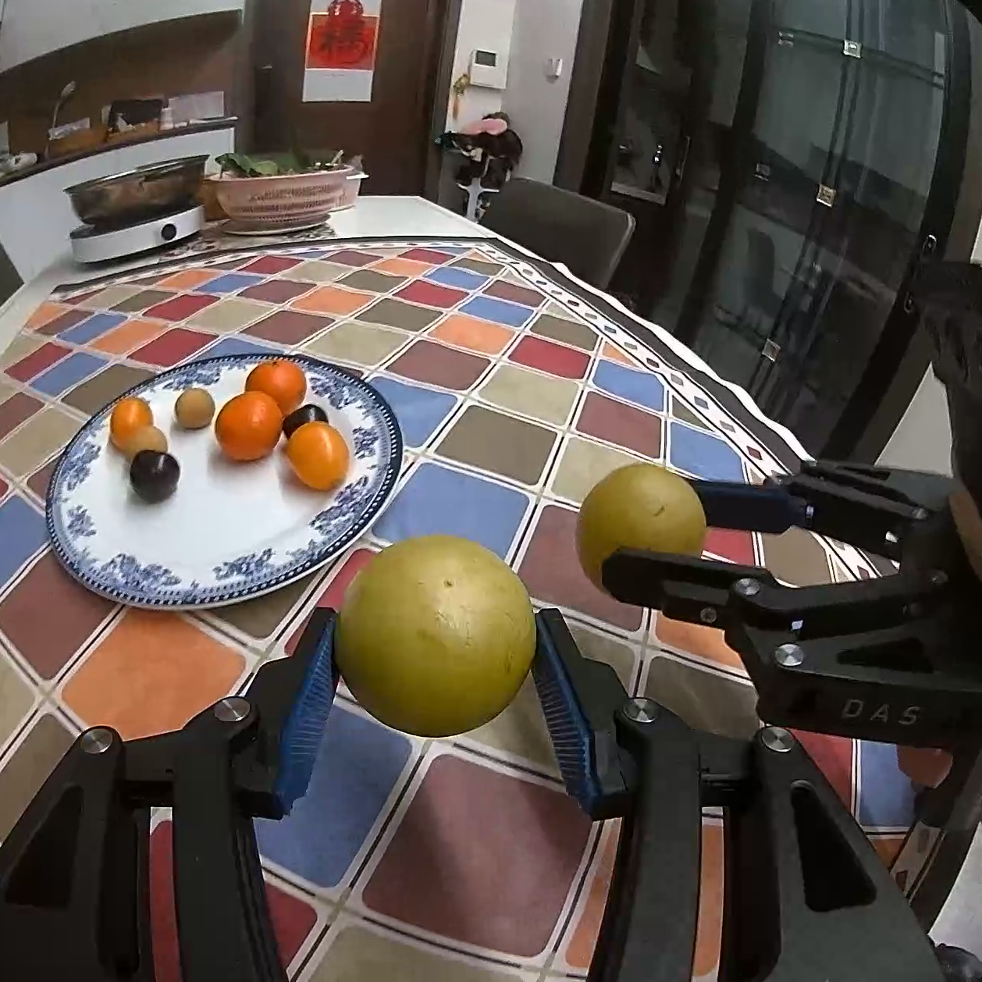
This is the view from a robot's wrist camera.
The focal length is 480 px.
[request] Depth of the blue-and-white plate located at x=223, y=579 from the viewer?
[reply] 19.5 cm
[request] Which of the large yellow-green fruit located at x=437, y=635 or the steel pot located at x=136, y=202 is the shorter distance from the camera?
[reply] the large yellow-green fruit
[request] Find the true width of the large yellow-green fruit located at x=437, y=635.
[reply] 4.5 cm
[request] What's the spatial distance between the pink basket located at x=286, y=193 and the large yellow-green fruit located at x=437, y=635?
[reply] 73.6 cm
